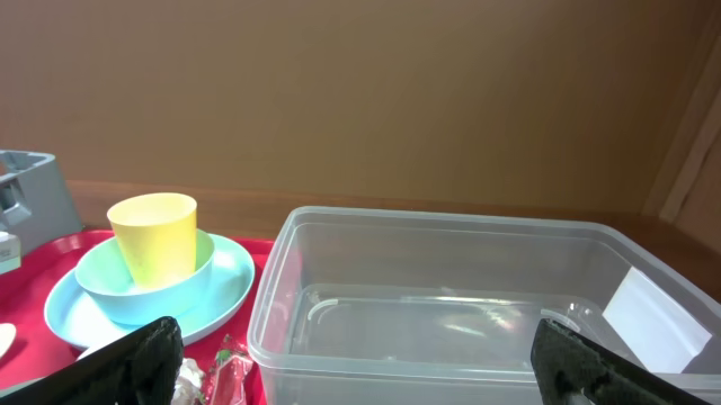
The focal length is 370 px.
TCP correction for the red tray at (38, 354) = left: 26 cm, down: 17 cm
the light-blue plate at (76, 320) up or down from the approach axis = down
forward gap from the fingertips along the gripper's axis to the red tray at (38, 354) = 14 cm
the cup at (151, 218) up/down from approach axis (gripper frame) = down: 8 cm
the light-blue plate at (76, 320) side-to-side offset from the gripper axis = left: 25 cm
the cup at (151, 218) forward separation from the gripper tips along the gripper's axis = 23 cm
